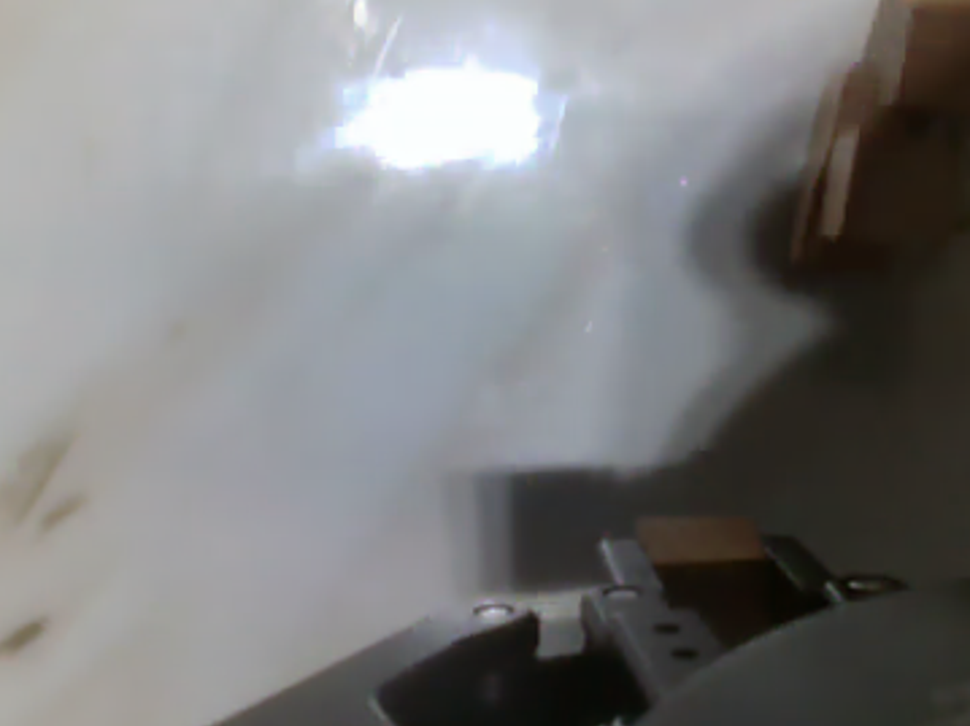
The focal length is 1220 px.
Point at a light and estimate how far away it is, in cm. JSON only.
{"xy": [439, 114], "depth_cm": 27.4}
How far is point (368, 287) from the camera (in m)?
0.279
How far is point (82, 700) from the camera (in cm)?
29.5
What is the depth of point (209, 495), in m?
0.287
